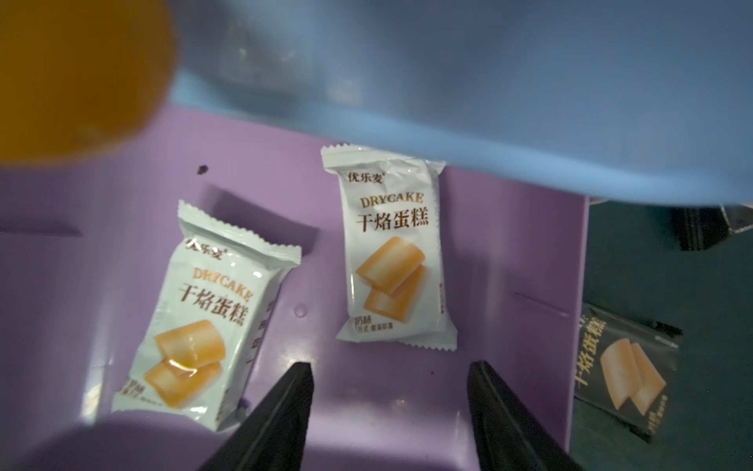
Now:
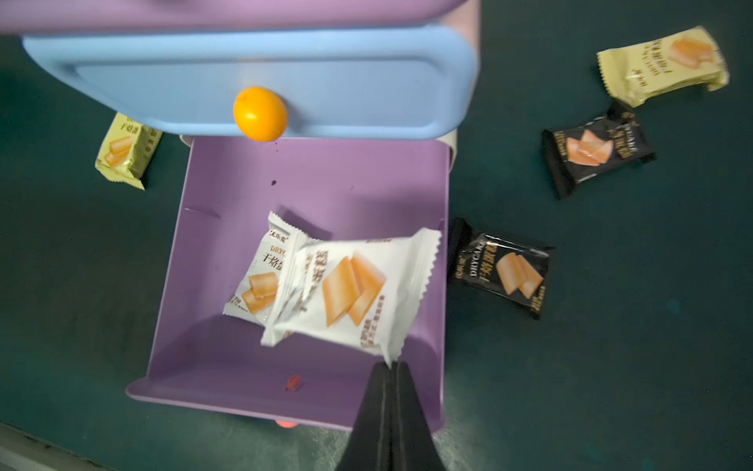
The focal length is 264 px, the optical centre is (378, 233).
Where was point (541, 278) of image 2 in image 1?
[664, 383]
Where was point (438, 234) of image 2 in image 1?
moved
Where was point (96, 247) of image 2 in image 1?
out of view
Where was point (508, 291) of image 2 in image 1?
[616, 402]
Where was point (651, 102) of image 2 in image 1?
out of view
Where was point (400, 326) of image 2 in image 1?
moved
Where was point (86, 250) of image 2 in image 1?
out of view
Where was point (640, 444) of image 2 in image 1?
out of view
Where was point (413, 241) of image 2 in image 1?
moved
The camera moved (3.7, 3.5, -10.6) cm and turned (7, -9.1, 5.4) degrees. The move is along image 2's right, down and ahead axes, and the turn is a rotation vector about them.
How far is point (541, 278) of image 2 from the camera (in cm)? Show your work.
Same point in image 1: (664, 383)
Lens distortion: small, but non-square pixels can throw off triangulation
Estimated depth ≈ 20.1 cm
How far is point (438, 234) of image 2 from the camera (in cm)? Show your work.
Same point in image 1: it moved, so can't triangulate
Estimated depth ≈ 10.1 cm
